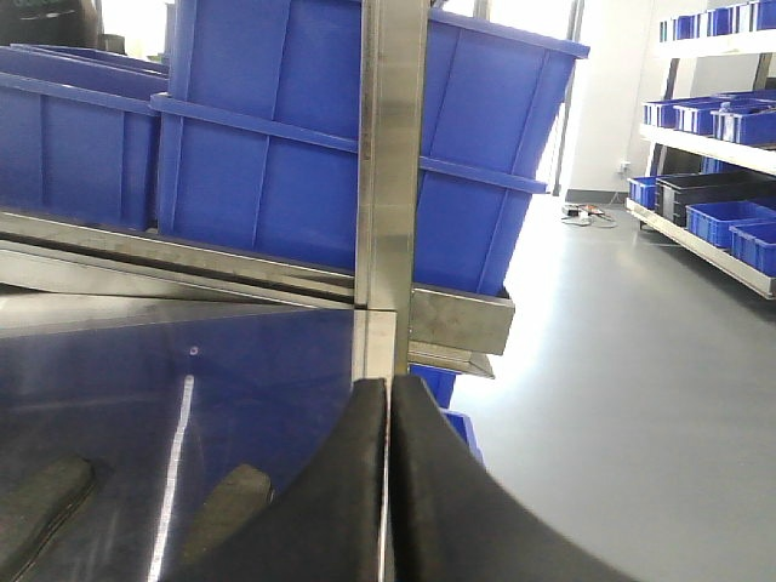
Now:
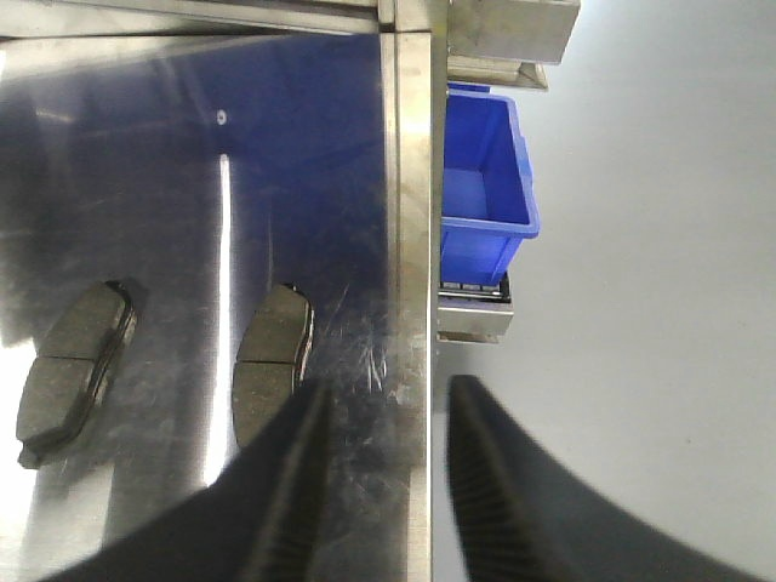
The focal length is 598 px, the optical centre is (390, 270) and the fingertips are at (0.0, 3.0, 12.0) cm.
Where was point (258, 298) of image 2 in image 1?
[219, 479]
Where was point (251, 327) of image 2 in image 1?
[212, 495]
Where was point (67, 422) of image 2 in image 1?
out of view
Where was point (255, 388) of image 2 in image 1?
[207, 545]
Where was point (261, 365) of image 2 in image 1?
[216, 527]
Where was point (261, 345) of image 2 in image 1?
[220, 511]
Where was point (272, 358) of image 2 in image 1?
[228, 521]
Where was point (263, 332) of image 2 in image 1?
[223, 500]
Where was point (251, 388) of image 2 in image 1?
[203, 545]
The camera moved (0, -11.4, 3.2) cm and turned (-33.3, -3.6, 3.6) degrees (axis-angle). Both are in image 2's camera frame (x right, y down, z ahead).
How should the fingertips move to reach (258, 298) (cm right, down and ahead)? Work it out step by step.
Match in image 1: (219, 479)
Lens distortion: small
Without the rotation = (219, 479) rotated by (33.3, 3.6, -3.6) degrees = (266, 129)
Parallax in y = 129 − 298 = -169 px
Pixels from centre = 129 − 270 = -141 px
Depth = (focal length × move down − pixels from centre × move ahead) ÷ parallax = (598 × (-11.4) − (-141) × 3.2) ÷ (-169) = (-6817.2 − (-451.2)) ÷ (-169) = -6366 ÷ (-169) = 37.7 cm
Right of the camera = (x − centre x) × depth ÷ focal length = (258 − 390) × 37.7 ÷ 598 = -8.3 cm
Down from the camera = (y − centre y) × depth ÷ focal length = (298 − 270) × 37.7 ÷ 598 = 1.8 cm
From the fingertips = (right, down, depth) − fingertips = (-8.3, 1.8, 37.7) − (0.0, 3.0, 12.0) = (-8.3, -1.2, 25.7) cm
Between the fingers? no
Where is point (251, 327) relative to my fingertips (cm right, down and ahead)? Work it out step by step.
Match in image 1: (212, 495)
Lens distortion: small
Without the rotation = (212, 495) rotated by (33.3, 3.6, -3.6) degrees = (263, 144)
Parallax in y = 144 − 327 = -183 px
Pixels from centre = 144 − 270 = -126 px
Depth = (focal length × move down − pixels from centre × move ahead) ÷ parallax = (598 × (-11.4) − (-126) × 3.2) ÷ (-183) = (-6817.2 − (-403.2)) ÷ (-183) = -6414 ÷ (-183) = 35.0 cm
Right of the camera = (x − centre x) × depth ÷ focal length = (251 − 390) × 35.0 ÷ 598 = -8.1 cm
Down from the camera = (y − centre y) × depth ÷ focal length = (327 − 270) × 35.0 ÷ 598 = 3.3 cm
From the fingertips = (right, down, depth) − fingertips = (-8.1, 3.3, 35.0) − (0.0, 3.0, 12.0) = (-8.1, 0.3, 23.0) cm
Between the fingers? no
